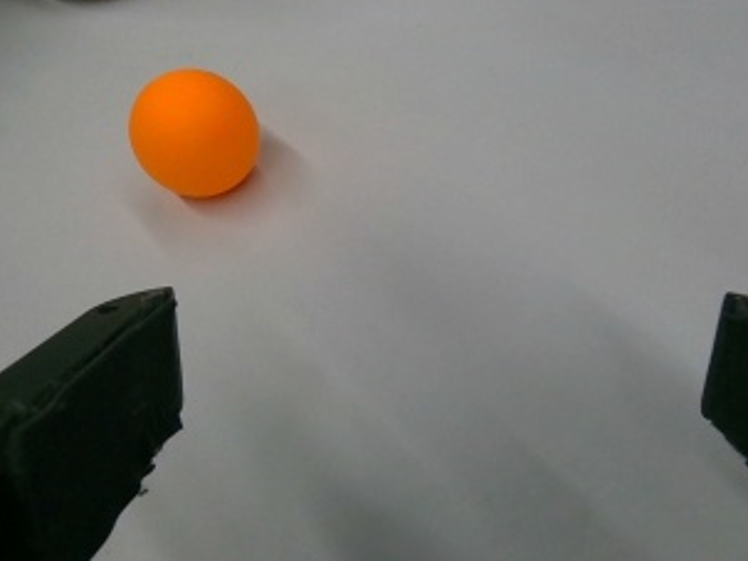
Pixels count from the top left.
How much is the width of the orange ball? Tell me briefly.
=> roughly 3.8 cm
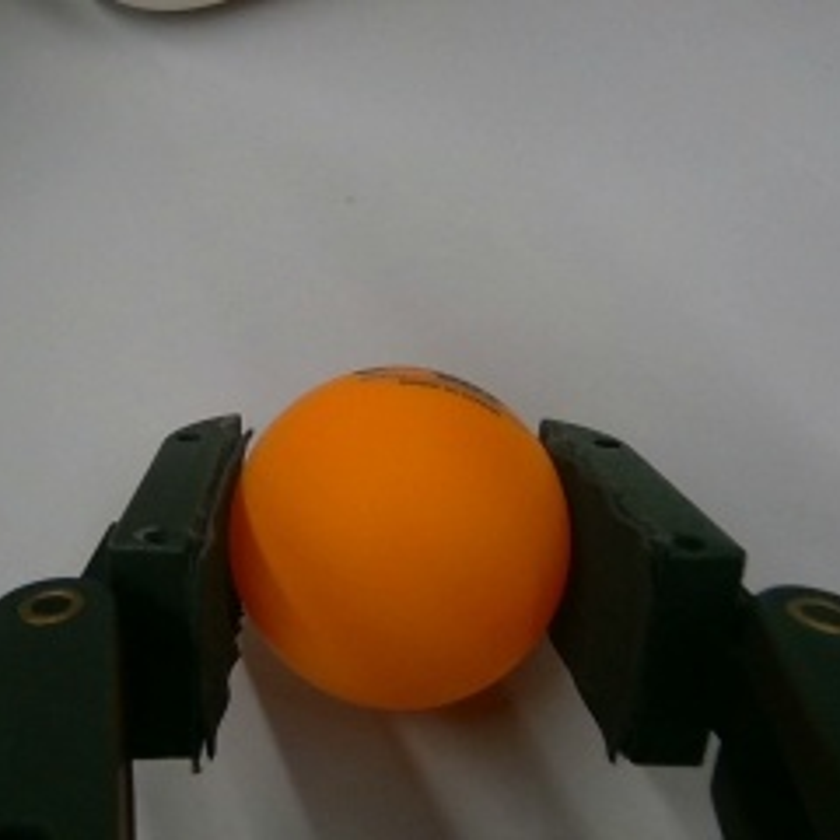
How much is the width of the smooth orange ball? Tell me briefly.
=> roughly 3.2 cm
